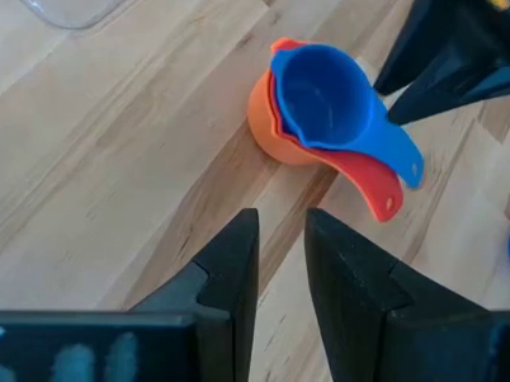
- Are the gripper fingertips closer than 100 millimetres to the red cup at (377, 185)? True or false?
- false
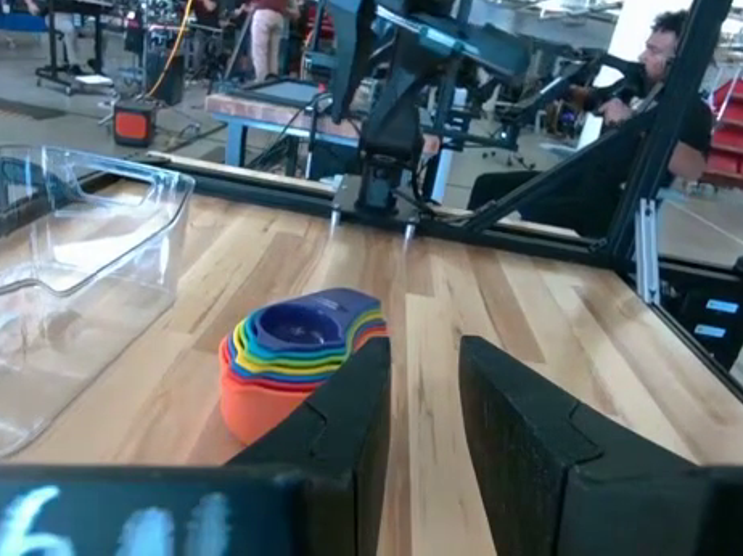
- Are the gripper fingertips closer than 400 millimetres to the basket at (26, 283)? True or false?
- true
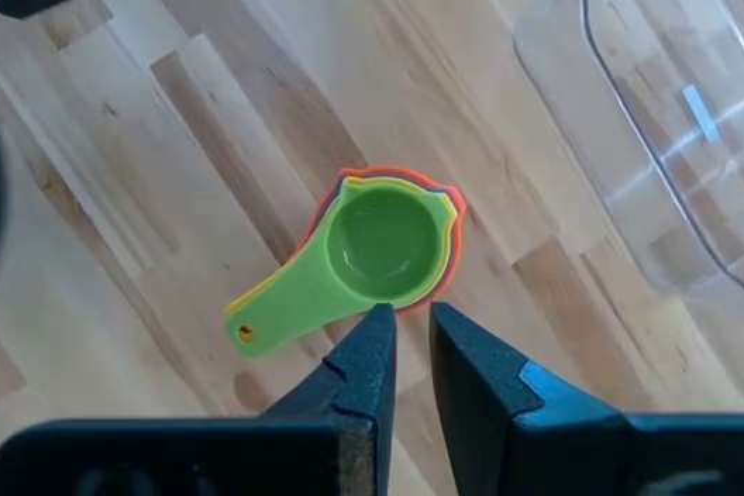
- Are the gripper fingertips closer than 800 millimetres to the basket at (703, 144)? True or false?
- true
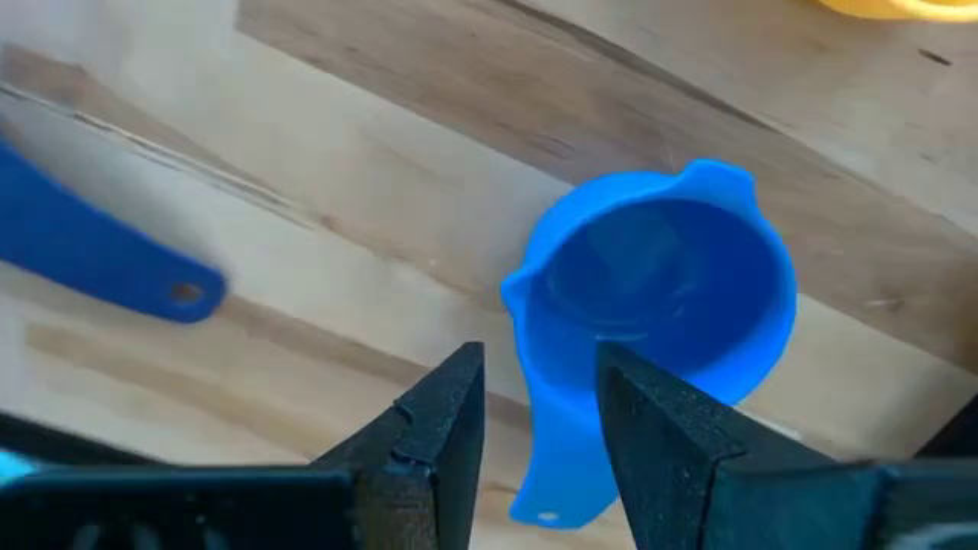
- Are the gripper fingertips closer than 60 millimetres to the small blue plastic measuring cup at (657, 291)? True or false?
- false
